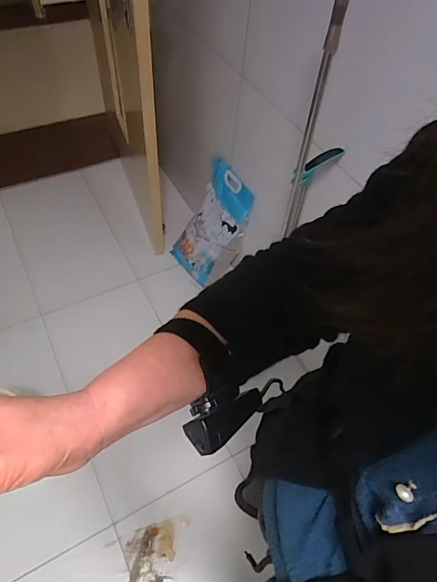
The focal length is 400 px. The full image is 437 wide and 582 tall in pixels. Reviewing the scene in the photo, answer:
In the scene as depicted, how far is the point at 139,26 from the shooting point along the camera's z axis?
3.673 feet

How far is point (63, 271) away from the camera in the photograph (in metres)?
1.754

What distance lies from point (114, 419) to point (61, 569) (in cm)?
110.2

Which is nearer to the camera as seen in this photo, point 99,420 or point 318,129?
point 99,420

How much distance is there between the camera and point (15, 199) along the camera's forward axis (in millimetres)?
1857

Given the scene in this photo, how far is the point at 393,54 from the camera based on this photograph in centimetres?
76.5

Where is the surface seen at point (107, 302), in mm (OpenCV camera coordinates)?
(-462, 46, 1650)

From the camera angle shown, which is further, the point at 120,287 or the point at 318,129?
the point at 120,287

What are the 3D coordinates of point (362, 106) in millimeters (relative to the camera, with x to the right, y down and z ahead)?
(309, -396, 853)

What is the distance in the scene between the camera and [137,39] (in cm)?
119.0

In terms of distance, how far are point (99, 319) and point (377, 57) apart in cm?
135.6

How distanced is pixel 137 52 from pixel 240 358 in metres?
1.251

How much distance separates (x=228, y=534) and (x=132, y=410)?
111.1cm

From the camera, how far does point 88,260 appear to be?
1.797 meters

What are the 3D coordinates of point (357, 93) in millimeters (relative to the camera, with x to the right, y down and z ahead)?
(288, -408, 822)

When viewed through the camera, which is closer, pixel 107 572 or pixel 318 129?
pixel 318 129

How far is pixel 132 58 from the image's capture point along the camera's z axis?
128.4 centimetres

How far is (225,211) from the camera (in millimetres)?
1509

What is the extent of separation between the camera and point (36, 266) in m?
1.748

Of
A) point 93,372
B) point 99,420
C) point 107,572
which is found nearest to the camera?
point 99,420

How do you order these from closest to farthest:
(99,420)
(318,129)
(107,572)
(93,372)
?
(99,420)
(318,129)
(107,572)
(93,372)

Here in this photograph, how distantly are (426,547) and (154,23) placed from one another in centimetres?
139.9

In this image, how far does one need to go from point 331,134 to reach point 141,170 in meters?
1.248
